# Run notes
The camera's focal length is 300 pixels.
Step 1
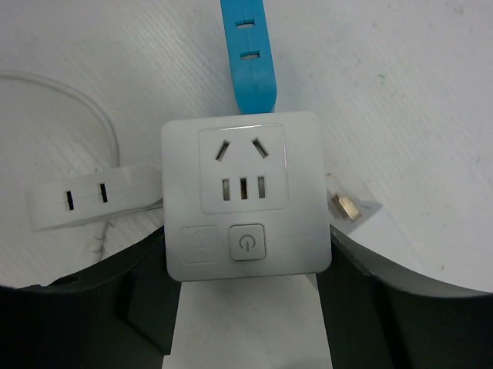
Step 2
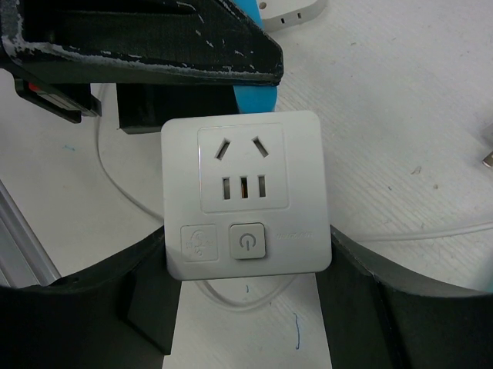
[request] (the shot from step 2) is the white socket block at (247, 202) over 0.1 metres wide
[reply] nope
